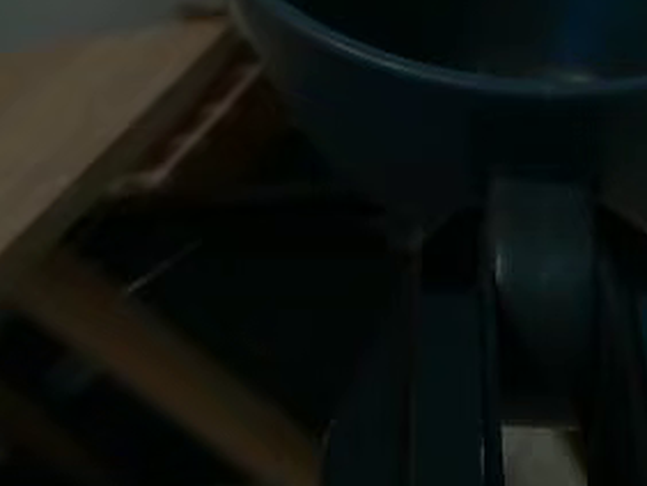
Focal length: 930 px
depth of the point at (83, 99)
A rough figure will do. Spell it out.
fifty-seven centimetres
What distance separates the point at (599, 143) from the camera? A rough figure will do. Spell it out.
ten centimetres
How far away from the viewer does the point at (56, 161) sit? A rough figure will do. Spell it out.
fifty-two centimetres
Need to know the nearer one: the point at (476, 46) or the point at (205, 85).
the point at (476, 46)
From the point at (102, 108), how far is the point at (56, 161)? A rough figure will do. Spell it out.
four centimetres
please estimate depth for the point at (17, 225)
A rough figure will do. Spell it out.
forty-eight centimetres
